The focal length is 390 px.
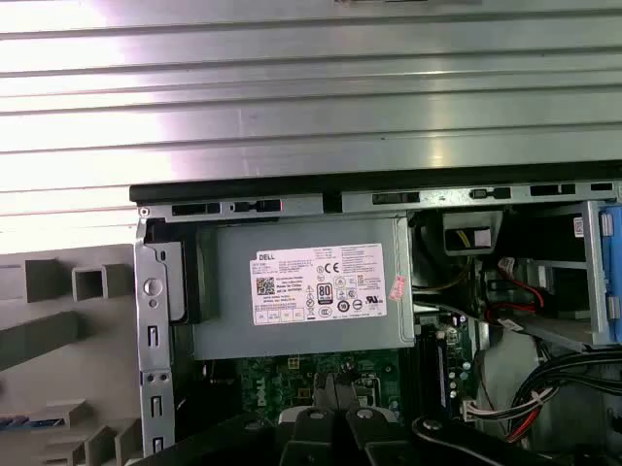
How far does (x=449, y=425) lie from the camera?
0.339ft

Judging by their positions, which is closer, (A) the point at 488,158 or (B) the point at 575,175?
(B) the point at 575,175

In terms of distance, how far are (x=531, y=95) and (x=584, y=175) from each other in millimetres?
215

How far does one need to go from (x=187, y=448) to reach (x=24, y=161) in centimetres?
40.4

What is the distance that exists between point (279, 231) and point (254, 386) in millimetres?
202

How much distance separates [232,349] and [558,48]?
1.417ft

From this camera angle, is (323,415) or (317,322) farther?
(317,322)

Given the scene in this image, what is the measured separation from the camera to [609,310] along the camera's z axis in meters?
0.22

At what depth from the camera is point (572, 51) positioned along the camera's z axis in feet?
1.28

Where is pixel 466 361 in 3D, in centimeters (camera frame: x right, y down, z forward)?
(14.9, 11.7, 36.3)

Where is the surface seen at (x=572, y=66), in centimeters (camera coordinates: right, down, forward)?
(27.1, -17.7, 39.1)

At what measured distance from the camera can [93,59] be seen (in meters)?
0.38

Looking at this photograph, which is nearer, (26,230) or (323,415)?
(323,415)

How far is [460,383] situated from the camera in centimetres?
35.9

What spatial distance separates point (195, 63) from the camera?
15.14 inches

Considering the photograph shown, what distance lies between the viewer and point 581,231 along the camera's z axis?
9.27 inches

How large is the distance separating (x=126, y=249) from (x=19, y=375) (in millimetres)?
156

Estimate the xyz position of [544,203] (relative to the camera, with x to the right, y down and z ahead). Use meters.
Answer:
(0.138, -0.021, 0.224)

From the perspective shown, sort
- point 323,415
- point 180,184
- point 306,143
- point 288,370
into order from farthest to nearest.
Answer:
point 306,143 → point 288,370 → point 180,184 → point 323,415

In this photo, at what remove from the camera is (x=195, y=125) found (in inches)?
15.07

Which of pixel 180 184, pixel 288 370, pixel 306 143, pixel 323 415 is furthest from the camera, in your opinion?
pixel 306 143

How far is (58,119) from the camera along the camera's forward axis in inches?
14.99

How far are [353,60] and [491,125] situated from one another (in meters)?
0.15
